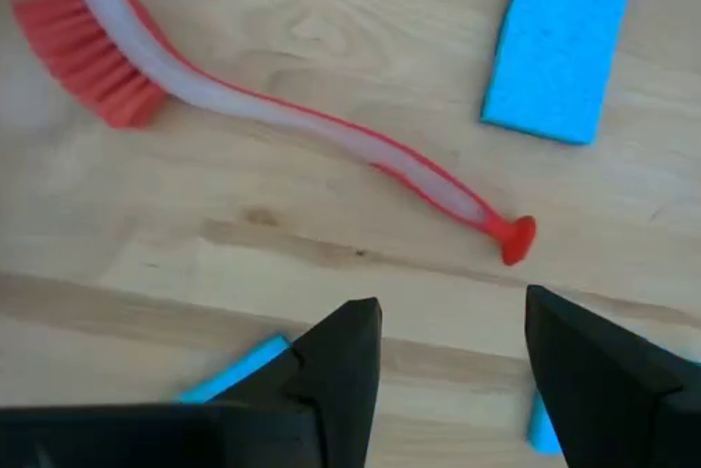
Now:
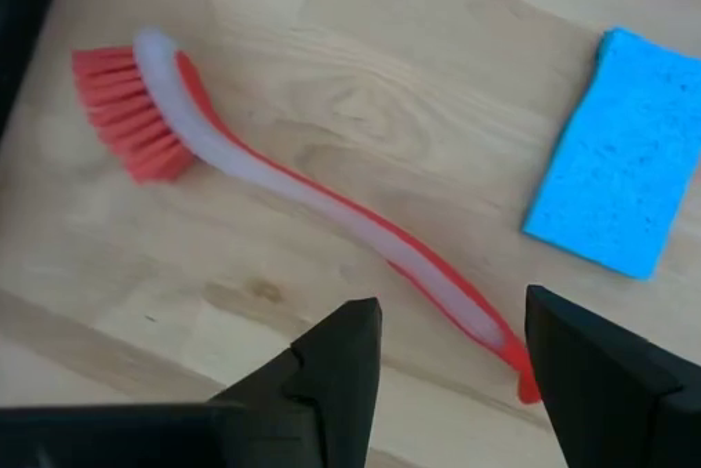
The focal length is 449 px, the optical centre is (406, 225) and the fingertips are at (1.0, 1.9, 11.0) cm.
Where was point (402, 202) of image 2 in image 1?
[373, 111]
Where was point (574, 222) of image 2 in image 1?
[525, 104]
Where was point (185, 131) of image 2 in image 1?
[154, 70]
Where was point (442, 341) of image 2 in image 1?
[431, 231]
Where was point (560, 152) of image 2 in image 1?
[504, 43]
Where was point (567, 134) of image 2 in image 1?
[508, 25]
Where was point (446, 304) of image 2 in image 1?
[431, 192]
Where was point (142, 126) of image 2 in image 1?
[107, 71]
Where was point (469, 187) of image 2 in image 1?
[430, 88]
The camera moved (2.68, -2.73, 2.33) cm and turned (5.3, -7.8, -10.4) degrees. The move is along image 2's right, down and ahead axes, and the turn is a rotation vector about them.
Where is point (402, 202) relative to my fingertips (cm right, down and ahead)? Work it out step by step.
Same point in image 1: (373, 111)
Lens distortion: small
Corrected for the turn = (373, 111) rotated by (-5.3, 7.8, 10.4) degrees = (451, 155)
Parallax in x = 451 - 402 = 49 px
Pixels from centre = 451 - 406 = 45 px
Depth = (focal length * move right - pixels from centre * move ahead) / parallax = (449 * 2.68 - 45 * 2.33) / 49 = (1203.32 - 104.85) / 49 = 1098.47 / 49 = 22.4 cm
Right of the camera = (x - centre x) * depth / focal length = (402 - 406) * 22.4 / 449 = -0.2 cm
Down from the camera = (y - centre y) * depth / focal length = (202 - 225) * 22.4 / 449 = -1.1 cm
Offset = (right, down, depth) - fingertips = (-0.2, -1.1, 22.4) - (1.0, 1.9, 11.0) = (-1.2, -3.0, 11.4) cm
Is that point where the fingertips would close? no
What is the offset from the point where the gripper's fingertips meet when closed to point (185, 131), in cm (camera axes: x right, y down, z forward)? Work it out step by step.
Same point in image 1: (154, 70)
Lens distortion: small
Corrected for the turn = (154, 70) rotated by (-5.3, 7.8, 10.4) degrees = (260, 89)
Parallax in x = 260 - 185 = 75 px
Pixels from centre = 260 - 406 = -146 px
Depth = (focal length * move right - pixels from centre * move ahead) / parallax = (449 * 2.68 - (-146) * 2.33) / 75 = (1203.32 - (-340.18)) / 75 = 1543.5 / 75 = 20.6 cm
Right of the camera = (x - centre x) * depth / focal length = (185 - 406) * 20.6 / 449 = -10.1 cm
Down from the camera = (y - centre y) * depth / focal length = (131 - 225) * 20.6 / 449 = -4.3 cm
Offset = (right, down, depth) - fingertips = (-10.1, -4.3, 20.6) - (1.0, 1.9, 11.0) = (-11.1, -6.2, 9.6) cm
Is that point where the fingertips would close? no
